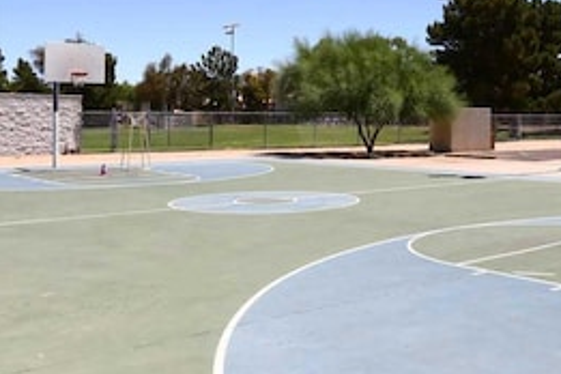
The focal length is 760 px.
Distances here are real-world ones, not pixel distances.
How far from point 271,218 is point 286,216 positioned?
1.26 ft

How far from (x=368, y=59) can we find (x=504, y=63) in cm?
2842

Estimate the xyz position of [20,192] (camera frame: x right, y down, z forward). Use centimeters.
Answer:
(-612, 6, 1972)

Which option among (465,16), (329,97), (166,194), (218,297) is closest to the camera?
(218,297)

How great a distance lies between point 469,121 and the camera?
3596 centimetres

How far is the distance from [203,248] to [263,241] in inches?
35.7

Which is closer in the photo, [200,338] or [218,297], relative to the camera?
[200,338]

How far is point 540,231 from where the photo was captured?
1196cm

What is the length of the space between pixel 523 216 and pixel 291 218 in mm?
4326

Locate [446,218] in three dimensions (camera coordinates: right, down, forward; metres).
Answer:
(3.04, 0.58, 13.79)

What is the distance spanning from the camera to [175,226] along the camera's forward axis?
43.8 ft

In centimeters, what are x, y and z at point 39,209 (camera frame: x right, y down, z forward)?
(-464, 39, 1612)

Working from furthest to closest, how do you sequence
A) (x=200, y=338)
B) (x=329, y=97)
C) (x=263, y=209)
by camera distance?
(x=329, y=97) > (x=263, y=209) > (x=200, y=338)

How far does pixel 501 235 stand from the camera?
11.7m

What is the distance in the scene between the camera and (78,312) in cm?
777

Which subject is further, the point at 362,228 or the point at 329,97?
the point at 329,97

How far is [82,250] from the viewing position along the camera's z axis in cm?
1126

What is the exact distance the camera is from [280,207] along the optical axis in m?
15.7

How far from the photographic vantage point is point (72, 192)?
64.2 feet

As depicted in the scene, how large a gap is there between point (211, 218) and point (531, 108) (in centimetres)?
5181

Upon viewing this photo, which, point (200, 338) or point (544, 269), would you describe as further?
point (544, 269)

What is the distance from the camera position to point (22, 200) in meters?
17.7

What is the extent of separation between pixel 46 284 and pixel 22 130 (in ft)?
88.8
